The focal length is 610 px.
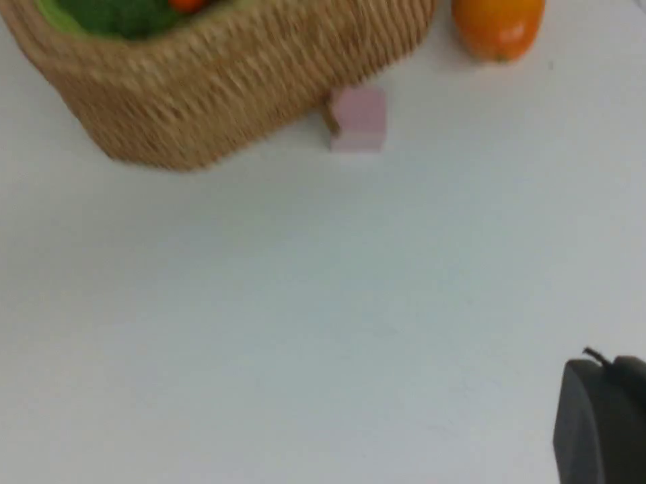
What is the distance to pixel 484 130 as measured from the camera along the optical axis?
0.419 m

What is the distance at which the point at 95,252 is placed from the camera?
1.264 feet

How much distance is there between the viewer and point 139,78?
30.0 centimetres

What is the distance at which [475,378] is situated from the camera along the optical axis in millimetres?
363

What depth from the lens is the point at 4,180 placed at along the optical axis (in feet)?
1.316

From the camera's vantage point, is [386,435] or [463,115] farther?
[463,115]

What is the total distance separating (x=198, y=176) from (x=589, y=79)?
28.6cm

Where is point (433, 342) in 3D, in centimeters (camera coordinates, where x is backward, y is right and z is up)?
(-36.9, 6.8, -6.2)

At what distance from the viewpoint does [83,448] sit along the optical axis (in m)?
0.345

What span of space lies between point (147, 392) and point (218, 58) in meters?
0.190

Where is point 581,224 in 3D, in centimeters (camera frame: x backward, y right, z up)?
(-39.7, 17.3, 1.2)

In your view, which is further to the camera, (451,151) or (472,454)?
(451,151)

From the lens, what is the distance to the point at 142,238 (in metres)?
0.389

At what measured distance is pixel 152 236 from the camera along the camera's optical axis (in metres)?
0.389

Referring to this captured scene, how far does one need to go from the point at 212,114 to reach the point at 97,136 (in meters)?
0.079

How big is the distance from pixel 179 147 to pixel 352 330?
14.9 cm

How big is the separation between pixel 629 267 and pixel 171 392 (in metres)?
0.298

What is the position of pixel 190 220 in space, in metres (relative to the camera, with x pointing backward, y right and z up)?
(-0.394, -0.084, 0.014)

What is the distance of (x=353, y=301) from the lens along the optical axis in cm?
37.7

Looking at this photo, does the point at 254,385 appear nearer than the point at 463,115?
Yes

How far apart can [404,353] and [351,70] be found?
18.6 centimetres
